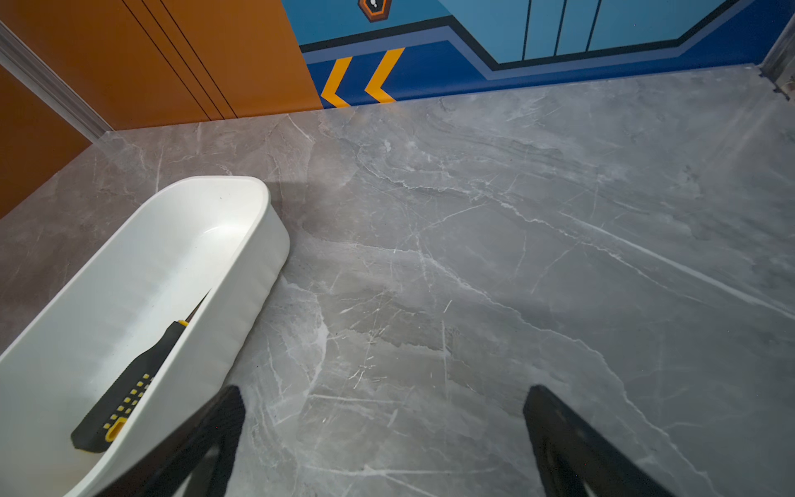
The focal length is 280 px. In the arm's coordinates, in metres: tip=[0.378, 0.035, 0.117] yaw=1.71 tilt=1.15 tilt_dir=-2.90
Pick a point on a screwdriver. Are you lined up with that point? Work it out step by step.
Screwdriver: pixel (95, 433)
Going straight down, the gripper lands at: (425, 435)
Gap right in the image ≈ -0.229 m
Gap up in the image ≈ 0.006 m
Image right, in the arm's axes = (cos(yaw), sin(yaw)) = (cos(1.71), sin(1.71)) = (-0.139, 0.990)
Image up, in the arm's axes = (-sin(yaw), cos(yaw)) = (-0.990, -0.139)
Move = gap right * image right + gap up * image up = -0.229 * (-0.139, 0.990) + 0.006 * (-0.990, -0.139) = (0.026, -0.228) m
Goal = tip + move = (0.378, 0.035) + (0.026, -0.228) = (0.404, -0.193) m
Length of the move = sqrt(0.026^2 + (-0.228)^2) = 0.229 m
Lined up (within 0.02 m)? 0.229 >= 0.02, so no
